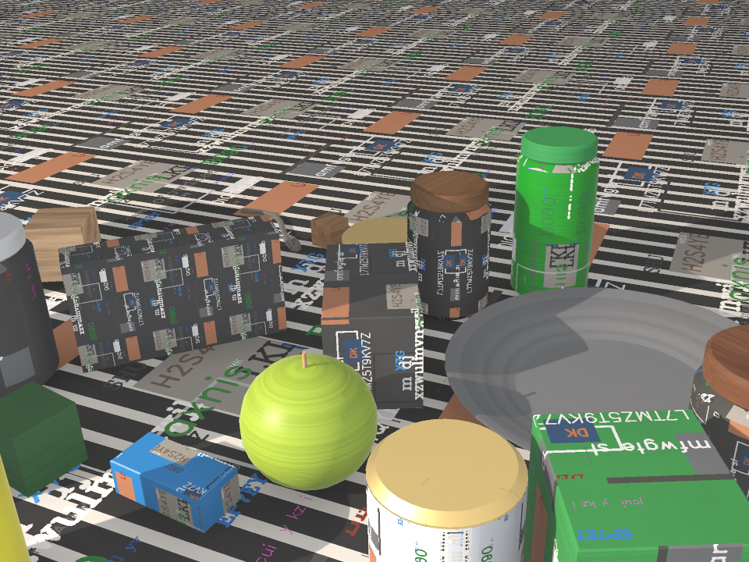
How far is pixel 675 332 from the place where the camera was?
63.5cm

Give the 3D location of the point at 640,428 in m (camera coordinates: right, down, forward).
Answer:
(0.114, 0.063, 0.352)

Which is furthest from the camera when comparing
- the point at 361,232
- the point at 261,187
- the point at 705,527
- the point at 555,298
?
the point at 261,187

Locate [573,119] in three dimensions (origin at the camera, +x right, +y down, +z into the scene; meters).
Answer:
(0.295, -0.240, 1.215)

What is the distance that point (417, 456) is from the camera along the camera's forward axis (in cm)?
33.7

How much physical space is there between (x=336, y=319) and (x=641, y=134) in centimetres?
75.1

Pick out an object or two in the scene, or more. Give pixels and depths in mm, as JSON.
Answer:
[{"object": "box", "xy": [174, 290], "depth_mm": 624}, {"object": "block", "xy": [39, 437], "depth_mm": 497}]

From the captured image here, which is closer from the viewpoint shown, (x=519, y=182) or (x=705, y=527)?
(x=705, y=527)

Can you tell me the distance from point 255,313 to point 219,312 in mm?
29

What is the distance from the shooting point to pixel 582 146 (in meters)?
0.643

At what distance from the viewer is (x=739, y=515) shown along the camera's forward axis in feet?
0.997

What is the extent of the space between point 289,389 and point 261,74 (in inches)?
46.01

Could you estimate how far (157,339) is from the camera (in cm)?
63.6

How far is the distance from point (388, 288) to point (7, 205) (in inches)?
22.93

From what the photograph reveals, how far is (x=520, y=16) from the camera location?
2.046 metres

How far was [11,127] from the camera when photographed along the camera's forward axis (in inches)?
49.26

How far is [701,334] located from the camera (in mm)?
625

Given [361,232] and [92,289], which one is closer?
[92,289]
